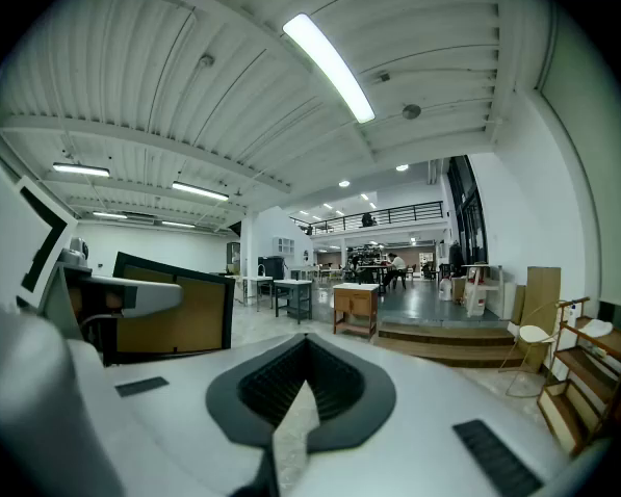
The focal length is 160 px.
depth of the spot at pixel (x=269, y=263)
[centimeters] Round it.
Estimated at 422 centimeters.
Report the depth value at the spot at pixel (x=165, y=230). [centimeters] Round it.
Roughly 419 centimeters from the viewpoint.
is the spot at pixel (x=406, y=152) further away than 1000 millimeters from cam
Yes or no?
Yes
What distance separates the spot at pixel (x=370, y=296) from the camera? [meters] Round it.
I'd say 1.99 meters.
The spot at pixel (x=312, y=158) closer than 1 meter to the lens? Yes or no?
No
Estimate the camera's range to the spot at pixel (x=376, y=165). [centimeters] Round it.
231 centimeters from the camera.
